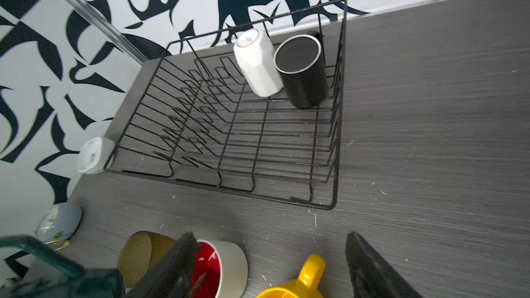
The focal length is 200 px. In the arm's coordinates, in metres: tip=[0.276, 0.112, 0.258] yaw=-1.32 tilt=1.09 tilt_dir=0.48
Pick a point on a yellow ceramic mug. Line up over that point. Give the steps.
Yellow ceramic mug: pixel (295, 292)
Spot straight below the gripper: (337, 256)
Offset right in the picture ≈ -0.037 m
Offset up in the picture ≈ -0.031 m
Picture right, in the arm's axes = (cos(yaw), sin(yaw)) = (cos(-1.32), sin(-1.32)) = (0.248, -0.969)
Picture up, in the arm's axes = (-sin(yaw), cos(yaw)) = (0.969, 0.248)
Move = offset right × picture right + offset up × picture up = -0.037 × (0.248, -0.969) + (-0.031) × (0.969, 0.248) = (-0.039, 0.028) m
New position = tip + move = (0.276, 0.112) + (-0.039, 0.028) = (0.237, 0.140) m
Length of the move = √((-0.039)² + 0.028²) = 0.048 m
Lined up already (within 0.02 m)? 0.048 ≥ 0.02, so no
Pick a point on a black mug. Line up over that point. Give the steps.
Black mug: pixel (299, 55)
Spot straight below the gripper: (337, 256)
Offset right in the picture ≈ 0.002 m
Offset up in the picture ≈ 0.263 m
Picture right, in the arm's axes = (cos(yaw), sin(yaw)) = (cos(-1.32), sin(-1.32)) = (0.248, -0.969)
Picture up, in the arm's axes = (-sin(yaw), cos(yaw)) = (0.969, 0.248)
Move = offset right × picture right + offset up × picture up = 0.002 × (0.248, -0.969) + 0.263 × (0.969, 0.248) = (0.255, 0.063) m
New position = tip + move = (0.276, 0.112) + (0.255, 0.063) = (0.531, 0.175) m
Length of the move = √(0.255² + 0.063²) = 0.263 m
Lined up already (within 0.02 m)? 0.263 ≥ 0.02, so no
